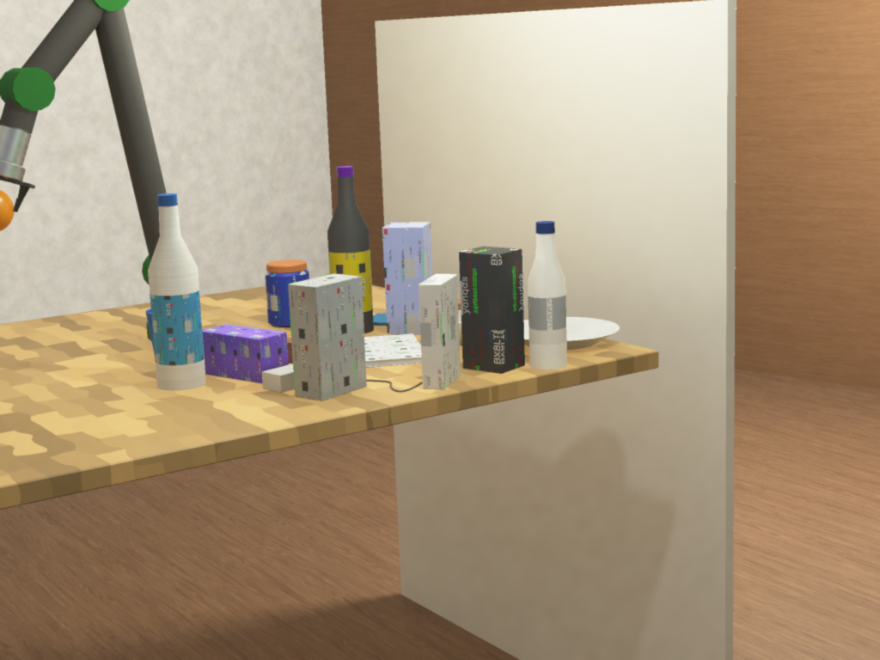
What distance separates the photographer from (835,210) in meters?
5.188

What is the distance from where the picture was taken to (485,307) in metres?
2.202

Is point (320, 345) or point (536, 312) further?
point (536, 312)

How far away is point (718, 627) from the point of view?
8.273 feet

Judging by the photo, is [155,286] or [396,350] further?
[396,350]

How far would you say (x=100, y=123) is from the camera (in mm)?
5986

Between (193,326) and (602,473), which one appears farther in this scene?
(602,473)

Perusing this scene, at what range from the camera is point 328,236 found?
2533 millimetres

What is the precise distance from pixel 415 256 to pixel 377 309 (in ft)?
0.999

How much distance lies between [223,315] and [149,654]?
0.881 metres

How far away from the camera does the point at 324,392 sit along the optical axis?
6.836 feet

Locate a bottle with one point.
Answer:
(546, 303)

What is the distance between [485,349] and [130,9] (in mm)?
4299

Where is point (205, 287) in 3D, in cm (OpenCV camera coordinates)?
(-108.4, -19.7, 649.8)

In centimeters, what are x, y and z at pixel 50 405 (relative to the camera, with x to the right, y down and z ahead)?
(-58.9, 11.4, 212.1)

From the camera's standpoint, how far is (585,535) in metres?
2.806

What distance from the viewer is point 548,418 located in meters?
2.851

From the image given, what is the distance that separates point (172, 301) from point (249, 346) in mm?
142
